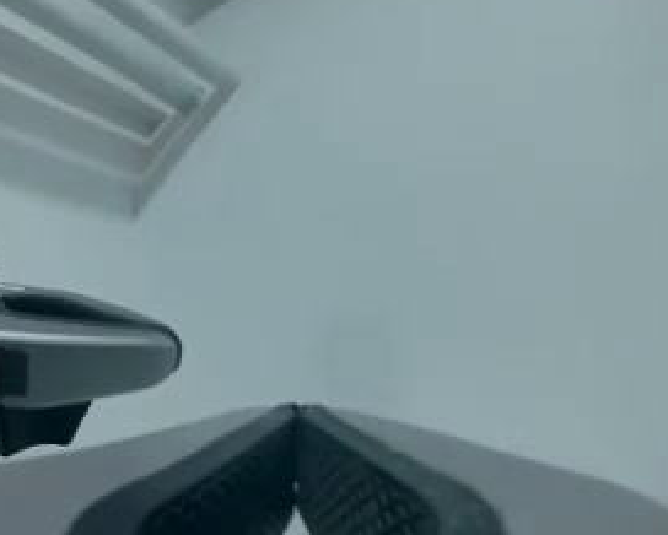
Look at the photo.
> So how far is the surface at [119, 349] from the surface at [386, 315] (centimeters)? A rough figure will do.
65
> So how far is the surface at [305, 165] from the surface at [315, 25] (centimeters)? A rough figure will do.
48
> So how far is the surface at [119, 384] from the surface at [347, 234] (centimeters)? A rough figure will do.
71
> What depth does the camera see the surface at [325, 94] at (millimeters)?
925
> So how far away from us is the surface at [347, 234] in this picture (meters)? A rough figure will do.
0.84
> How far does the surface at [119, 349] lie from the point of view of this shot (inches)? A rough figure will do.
6
